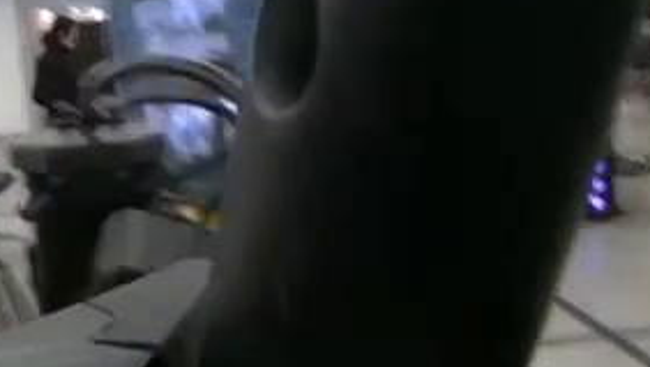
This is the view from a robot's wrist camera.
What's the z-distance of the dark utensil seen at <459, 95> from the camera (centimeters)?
5.4 centimeters

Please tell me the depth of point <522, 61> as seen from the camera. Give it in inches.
2.1 inches

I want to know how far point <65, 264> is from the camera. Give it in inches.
12.0 inches

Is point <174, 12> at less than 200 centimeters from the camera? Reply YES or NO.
YES

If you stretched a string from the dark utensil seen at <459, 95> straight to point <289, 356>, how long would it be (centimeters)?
2.6 centimeters

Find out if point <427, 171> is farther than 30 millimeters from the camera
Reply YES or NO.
YES

